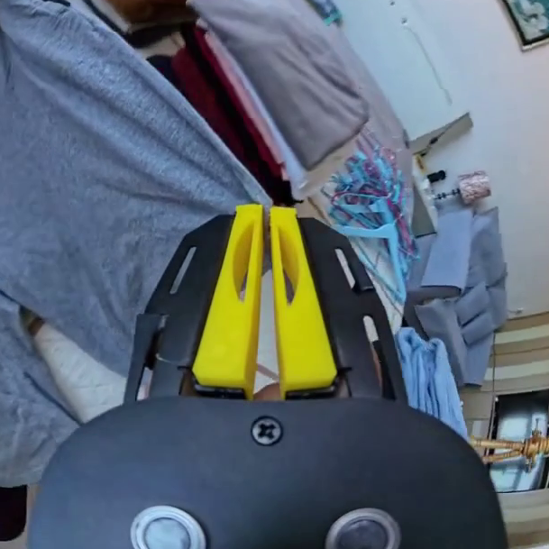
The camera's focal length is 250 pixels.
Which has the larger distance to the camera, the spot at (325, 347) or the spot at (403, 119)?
the spot at (403, 119)

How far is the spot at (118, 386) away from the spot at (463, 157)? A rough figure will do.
about 90 inches

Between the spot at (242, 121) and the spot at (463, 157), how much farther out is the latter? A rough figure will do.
about 47 inches

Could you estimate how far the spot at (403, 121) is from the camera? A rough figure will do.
about 57 inches

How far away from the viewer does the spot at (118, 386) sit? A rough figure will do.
about 10 inches

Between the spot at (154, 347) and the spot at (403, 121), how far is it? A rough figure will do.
about 79 inches

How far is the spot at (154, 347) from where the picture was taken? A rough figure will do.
about 3 inches

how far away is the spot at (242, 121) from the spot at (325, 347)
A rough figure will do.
about 13 inches

